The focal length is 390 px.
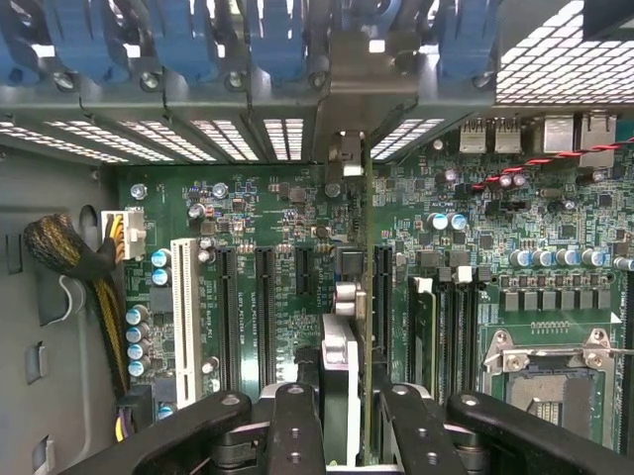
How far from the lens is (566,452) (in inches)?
3.09

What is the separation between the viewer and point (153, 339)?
20.3cm

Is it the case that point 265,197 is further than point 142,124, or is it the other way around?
point 265,197

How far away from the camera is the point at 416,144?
15.1 cm

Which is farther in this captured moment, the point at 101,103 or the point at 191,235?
the point at 191,235

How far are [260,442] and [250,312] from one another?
0.366 feet

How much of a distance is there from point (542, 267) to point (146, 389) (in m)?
0.22

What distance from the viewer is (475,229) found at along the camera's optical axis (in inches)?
8.16

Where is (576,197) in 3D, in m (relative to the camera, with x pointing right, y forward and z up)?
(0.140, 0.208, 0.024)

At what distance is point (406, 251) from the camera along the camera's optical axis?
207mm

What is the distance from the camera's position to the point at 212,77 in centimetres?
9.1

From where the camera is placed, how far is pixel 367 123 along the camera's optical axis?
114 mm

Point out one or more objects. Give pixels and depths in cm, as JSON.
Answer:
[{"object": "motherboard", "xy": [495, 296], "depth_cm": 21.0}, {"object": "gpu", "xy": [365, 327], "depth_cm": 12.8}]

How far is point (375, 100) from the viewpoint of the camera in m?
0.10

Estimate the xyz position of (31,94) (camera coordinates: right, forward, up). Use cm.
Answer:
(-6.8, 9.2, 3.5)

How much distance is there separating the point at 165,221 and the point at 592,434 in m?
0.26

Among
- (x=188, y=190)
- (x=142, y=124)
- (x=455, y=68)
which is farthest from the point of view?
(x=188, y=190)

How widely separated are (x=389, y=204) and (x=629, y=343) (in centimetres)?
15.5
